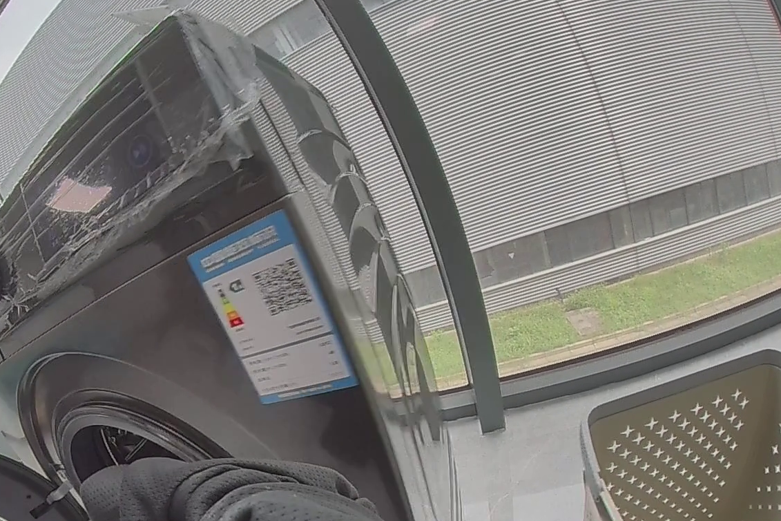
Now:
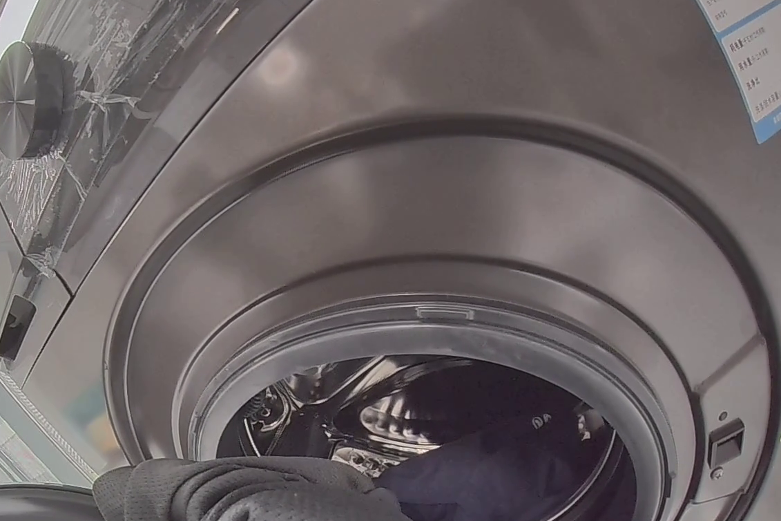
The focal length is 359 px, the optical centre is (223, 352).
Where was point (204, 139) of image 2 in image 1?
[54, 334]
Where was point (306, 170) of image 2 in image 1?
[88, 359]
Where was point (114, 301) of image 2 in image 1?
[23, 370]
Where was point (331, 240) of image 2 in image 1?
[101, 382]
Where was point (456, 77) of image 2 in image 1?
[127, 351]
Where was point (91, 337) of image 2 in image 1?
[12, 379]
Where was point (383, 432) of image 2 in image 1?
hidden
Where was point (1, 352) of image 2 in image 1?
out of view
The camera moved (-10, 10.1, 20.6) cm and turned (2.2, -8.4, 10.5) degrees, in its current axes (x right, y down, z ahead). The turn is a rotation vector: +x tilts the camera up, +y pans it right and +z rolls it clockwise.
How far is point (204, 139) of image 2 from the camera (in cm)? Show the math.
Same point in image 1: (54, 334)
Lens distortion: too large to triangulate
Depth ≈ 12.4 cm
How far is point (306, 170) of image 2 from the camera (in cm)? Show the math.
Same point in image 1: (88, 359)
Lens distortion: too large to triangulate
Depth ≈ 11.8 cm
